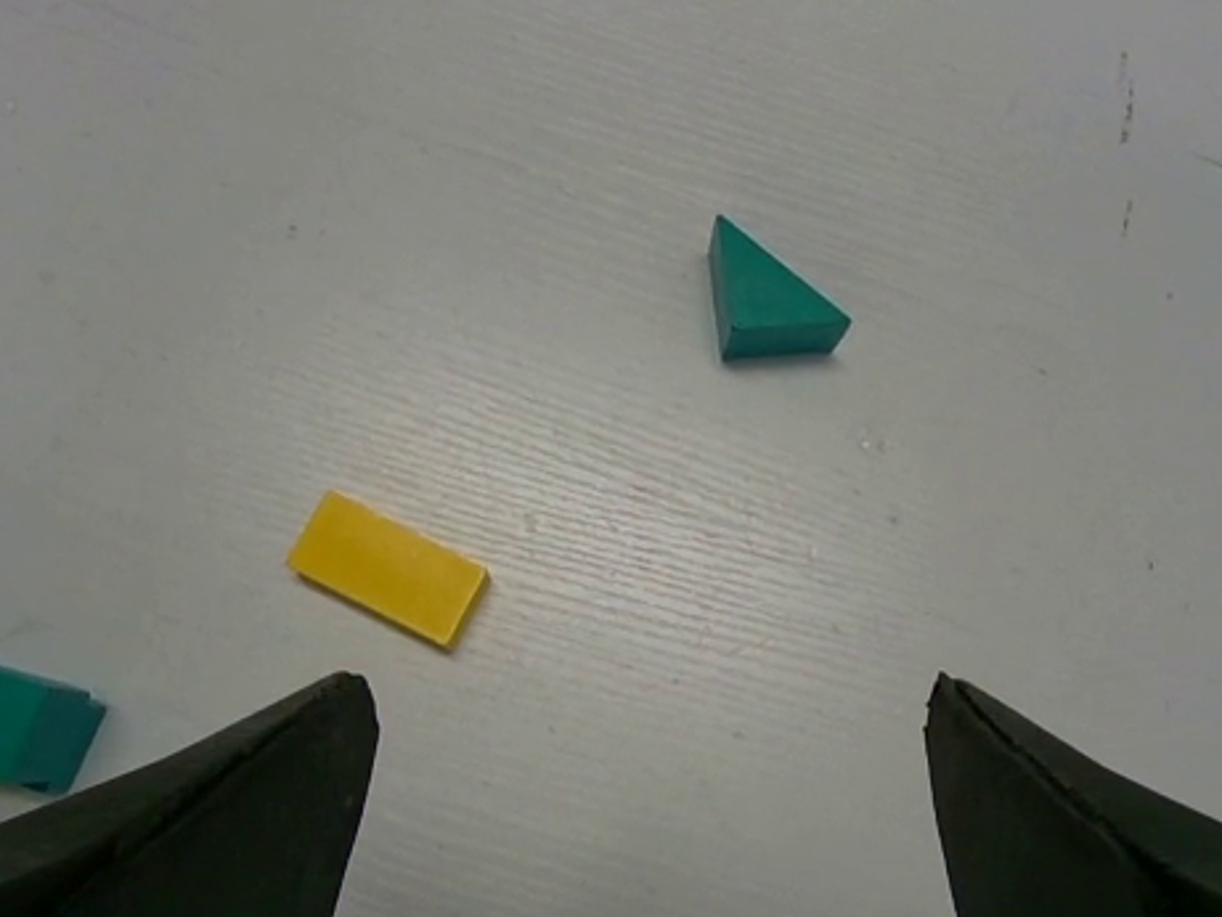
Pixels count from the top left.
Query: When the teal triangle is pulled away from the yellow block near x=353, y=552, which side of the teal triangle goes first, right or left?
Result: right
Query: After a 90-degree clockwise rotation of the image, is the yellow block near x=353, y=552 positioned below or above the teal triangle?
Result: above
